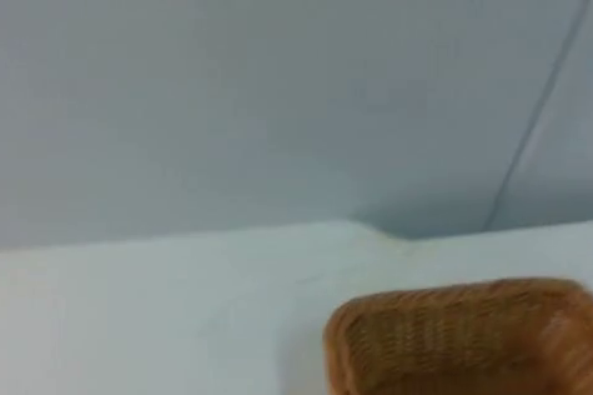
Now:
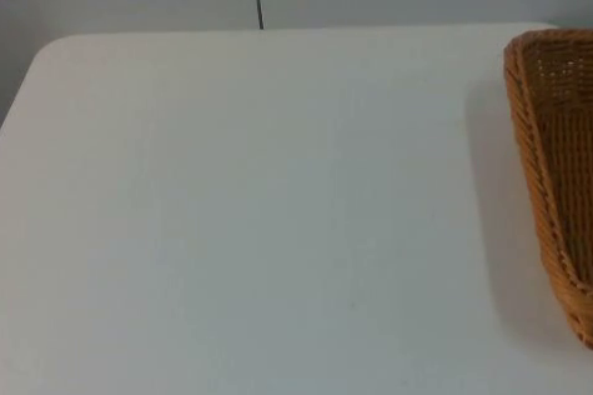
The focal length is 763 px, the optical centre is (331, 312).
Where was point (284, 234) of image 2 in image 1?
out of view
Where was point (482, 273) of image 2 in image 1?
out of view
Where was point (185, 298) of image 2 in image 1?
out of view
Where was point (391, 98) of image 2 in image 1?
[184, 358]
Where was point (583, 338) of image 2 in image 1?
out of view
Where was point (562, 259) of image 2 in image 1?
out of view
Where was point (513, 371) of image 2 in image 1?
out of view
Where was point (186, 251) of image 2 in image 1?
out of view
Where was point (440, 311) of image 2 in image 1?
out of view
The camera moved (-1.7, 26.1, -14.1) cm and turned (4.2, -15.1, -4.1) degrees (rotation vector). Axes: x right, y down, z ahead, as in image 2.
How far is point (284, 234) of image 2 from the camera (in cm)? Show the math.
Same point in image 1: out of view, so can't triangulate
Depth by eye: about 57.4 cm
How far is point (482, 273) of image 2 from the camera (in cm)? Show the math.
Same point in image 1: out of view, so can't triangulate
Depth by eye: about 54.1 cm
